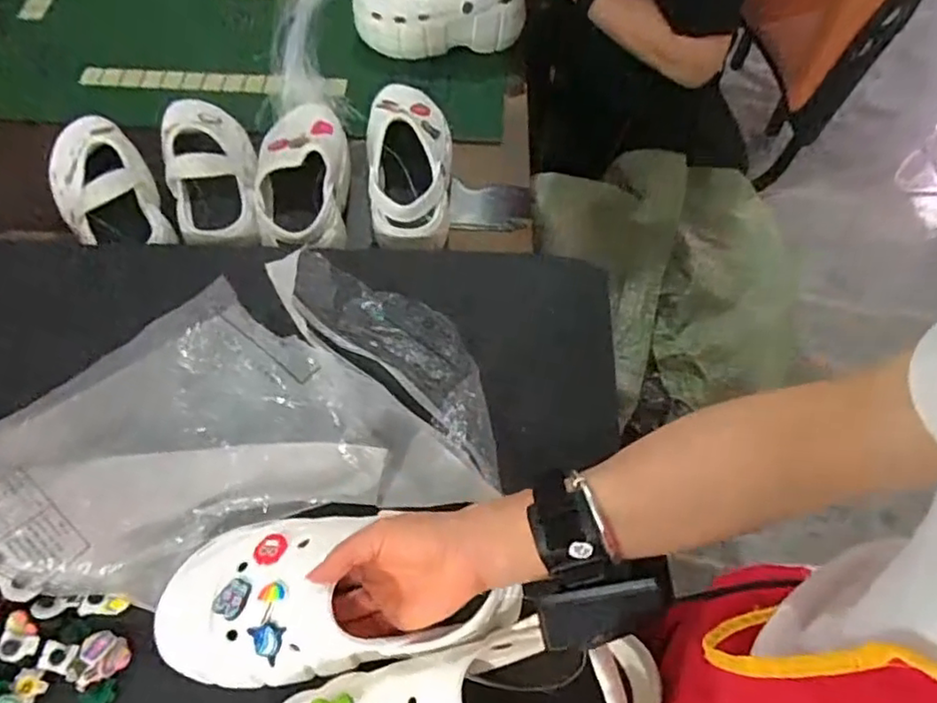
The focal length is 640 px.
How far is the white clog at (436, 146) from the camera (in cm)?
79.7
